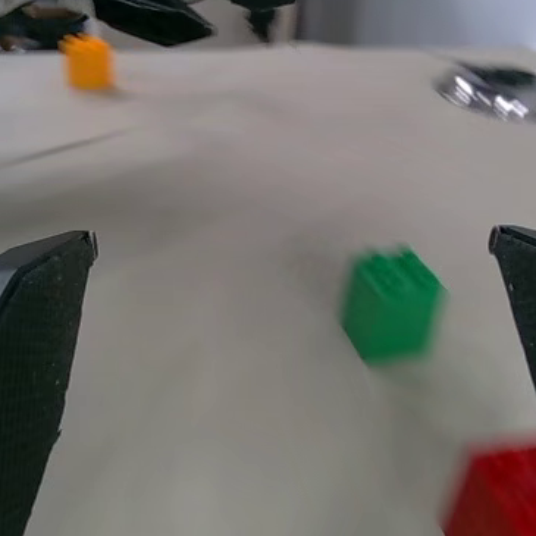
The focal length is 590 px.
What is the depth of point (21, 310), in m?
0.073
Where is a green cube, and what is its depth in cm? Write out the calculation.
Pixel: (392, 298)
Opposite edges: (374, 362), (408, 249)
Size in pixels = √((408 - 374)² + (362 - 249)²) = 118 px
Physical size ≈ 5.4 cm
Distance = focal length × physical size / size in pixels = 590 × 5.4 / 118 = 27.0 cm
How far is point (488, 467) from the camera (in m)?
0.176
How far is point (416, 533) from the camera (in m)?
0.189
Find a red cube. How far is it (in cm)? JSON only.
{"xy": [520, 504], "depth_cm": 16.5}
